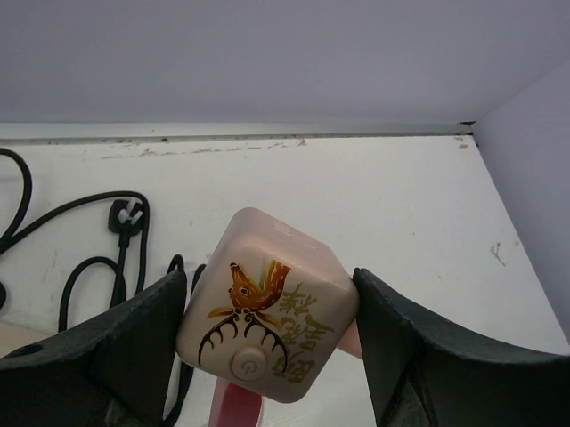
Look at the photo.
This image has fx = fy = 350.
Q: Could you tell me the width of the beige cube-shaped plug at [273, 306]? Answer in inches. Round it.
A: My estimate is 2 inches.
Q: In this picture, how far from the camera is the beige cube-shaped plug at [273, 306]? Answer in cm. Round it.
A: 12 centimetres.
